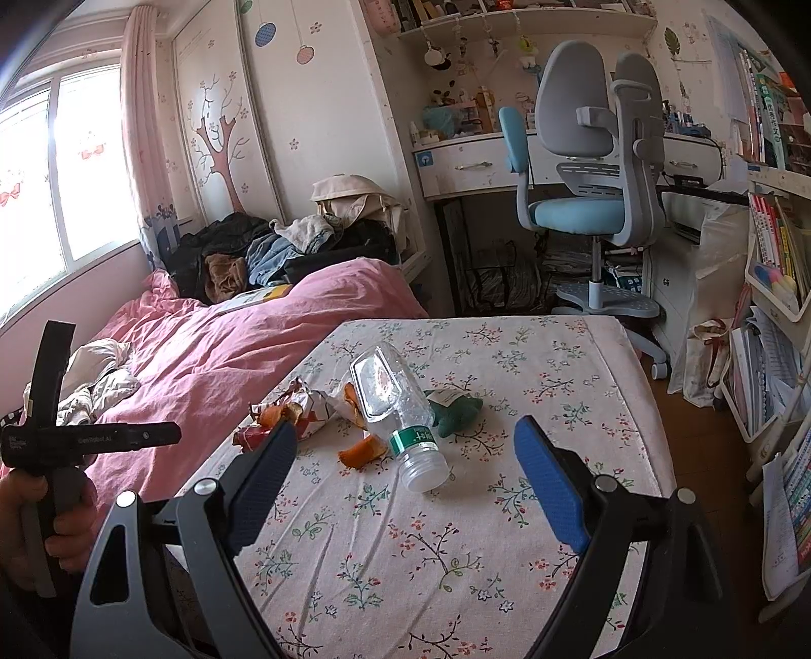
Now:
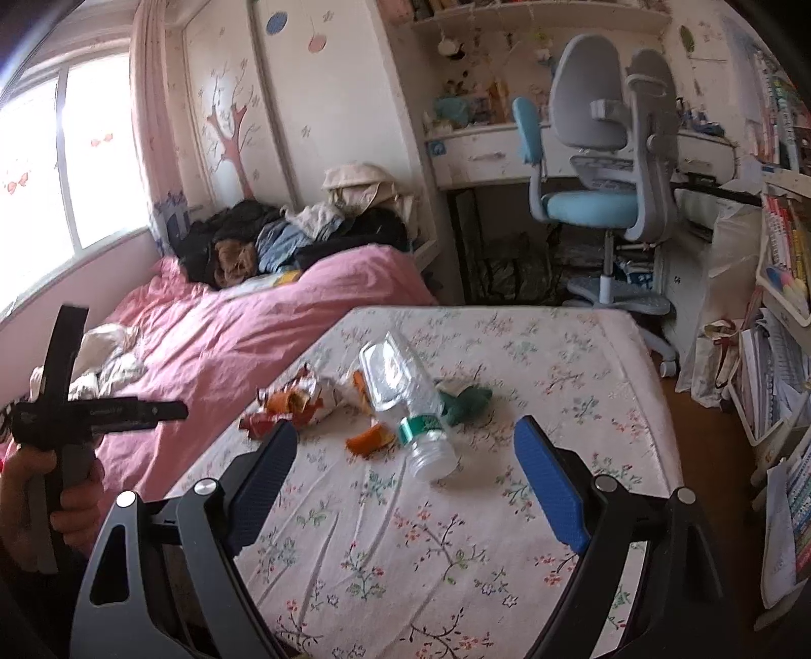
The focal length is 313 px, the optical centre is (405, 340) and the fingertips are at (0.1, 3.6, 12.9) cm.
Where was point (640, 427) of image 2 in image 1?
[630, 431]
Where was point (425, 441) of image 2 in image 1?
[416, 452]
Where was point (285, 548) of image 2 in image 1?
[281, 560]
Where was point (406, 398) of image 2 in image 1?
[397, 410]
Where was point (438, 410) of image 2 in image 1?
[429, 421]
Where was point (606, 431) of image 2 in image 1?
[597, 436]
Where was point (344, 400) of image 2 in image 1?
[336, 413]
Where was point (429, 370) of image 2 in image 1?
[420, 382]
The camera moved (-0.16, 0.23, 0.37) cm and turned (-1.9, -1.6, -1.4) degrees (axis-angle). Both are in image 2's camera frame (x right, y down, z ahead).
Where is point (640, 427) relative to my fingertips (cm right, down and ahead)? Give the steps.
Same point in image 1: (630, 431)
Lens distortion: too large to triangulate
Estimated depth ≈ 22.0 cm
Right of the camera ≈ 21.7 cm
Down from the camera ≈ 8.0 cm
From the fingertips = (right, down, depth) - fingertips = (21.7, 8.0, 22.0) - (0.1, 3.6, 12.9) = (21.6, 4.4, 9.1) cm
Is that point where the fingertips would close? no
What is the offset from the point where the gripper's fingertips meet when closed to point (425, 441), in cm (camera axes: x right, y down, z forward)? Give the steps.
Same point in image 1: (416, 452)
Lens distortion: small
Corrected for the turn = (416, 452) rotated by (1.9, 1.6, 1.4) degrees = (422, 441)
Parallax in x = 422 - 425 = -3 px, too small to triangulate
Estimated depth ≈ 24.1 cm
Right of the camera ≈ 1.6 cm
Down from the camera ≈ 8.0 cm
From the fingertips = (right, down, depth) - fingertips = (1.6, 8.0, 24.1) - (0.1, 3.6, 12.9) = (1.5, 4.4, 11.2) cm
Is that point where the fingertips would close? no
